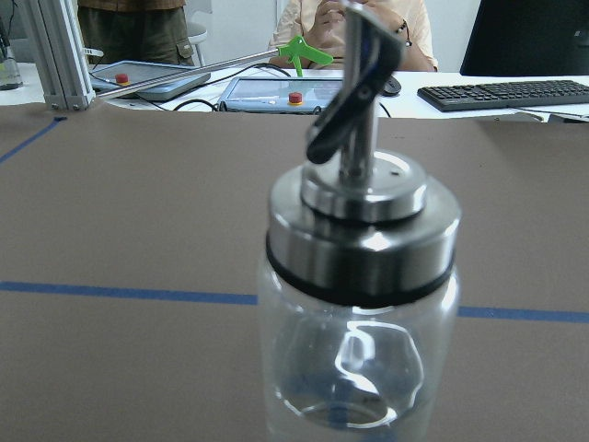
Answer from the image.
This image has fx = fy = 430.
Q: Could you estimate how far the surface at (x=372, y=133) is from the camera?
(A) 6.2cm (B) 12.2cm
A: B
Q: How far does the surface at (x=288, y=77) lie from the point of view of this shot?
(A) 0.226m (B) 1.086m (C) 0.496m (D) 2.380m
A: B
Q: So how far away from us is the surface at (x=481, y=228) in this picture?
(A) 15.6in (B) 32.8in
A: A
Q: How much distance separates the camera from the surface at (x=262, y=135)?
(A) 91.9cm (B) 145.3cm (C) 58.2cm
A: C
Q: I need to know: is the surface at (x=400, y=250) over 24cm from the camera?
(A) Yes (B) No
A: B
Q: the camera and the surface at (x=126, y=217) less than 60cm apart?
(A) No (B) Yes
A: B
